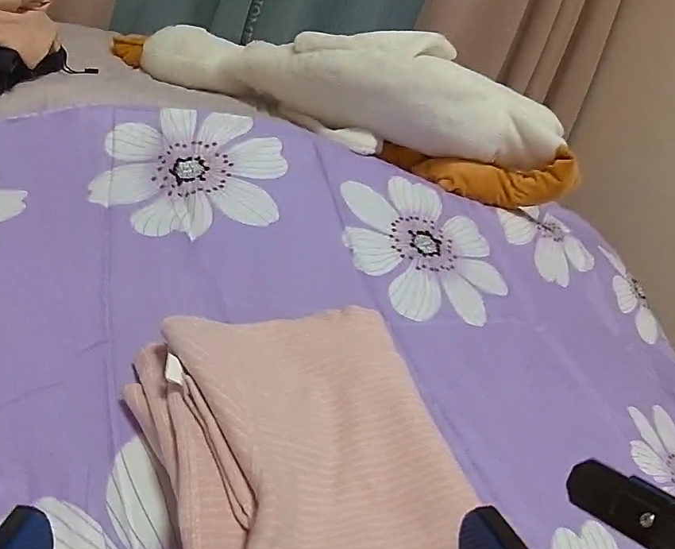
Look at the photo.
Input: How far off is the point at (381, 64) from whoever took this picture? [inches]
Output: The camera is 27 in from the point at (381, 64).
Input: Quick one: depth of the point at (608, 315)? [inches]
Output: I'd estimate 29 in.
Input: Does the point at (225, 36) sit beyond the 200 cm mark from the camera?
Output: nope
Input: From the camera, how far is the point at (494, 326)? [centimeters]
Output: The depth is 53 cm.
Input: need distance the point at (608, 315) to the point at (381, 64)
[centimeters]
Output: I get 53 cm.
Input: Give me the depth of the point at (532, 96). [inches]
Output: Close to 59 in.
